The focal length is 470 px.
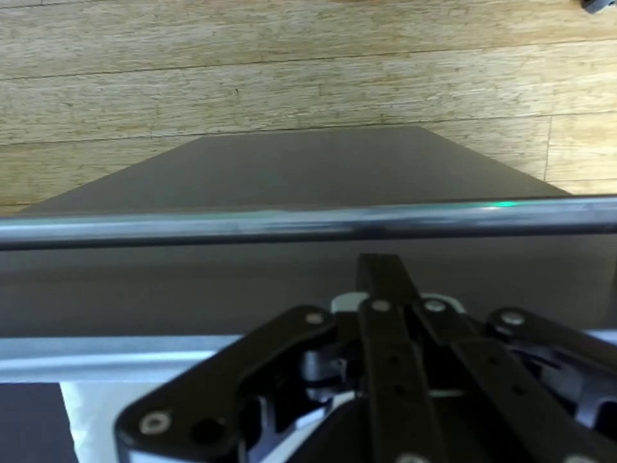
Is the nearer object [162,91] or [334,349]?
[334,349]

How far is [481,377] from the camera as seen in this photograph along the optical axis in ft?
0.303

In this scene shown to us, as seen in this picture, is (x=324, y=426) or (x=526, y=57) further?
(x=526, y=57)

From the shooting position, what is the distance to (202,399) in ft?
0.297

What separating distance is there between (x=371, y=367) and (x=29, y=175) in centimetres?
119.2

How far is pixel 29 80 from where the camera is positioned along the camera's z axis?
1.004 m

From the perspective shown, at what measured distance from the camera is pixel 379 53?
947mm

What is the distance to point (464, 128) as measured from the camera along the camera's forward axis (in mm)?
984

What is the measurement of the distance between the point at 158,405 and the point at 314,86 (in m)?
0.949

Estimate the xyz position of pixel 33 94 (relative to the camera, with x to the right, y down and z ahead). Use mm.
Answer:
(-602, -301, 1014)

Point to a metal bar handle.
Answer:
(276, 224)

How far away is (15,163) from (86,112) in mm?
220

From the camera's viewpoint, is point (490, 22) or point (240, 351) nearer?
point (240, 351)

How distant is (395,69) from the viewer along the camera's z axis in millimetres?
955

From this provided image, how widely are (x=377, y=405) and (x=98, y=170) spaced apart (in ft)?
3.643

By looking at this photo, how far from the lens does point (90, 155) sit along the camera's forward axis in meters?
1.052

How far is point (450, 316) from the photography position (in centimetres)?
12.3

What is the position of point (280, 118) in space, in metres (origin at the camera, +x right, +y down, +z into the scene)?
(-0.060, -0.240, 1.002)
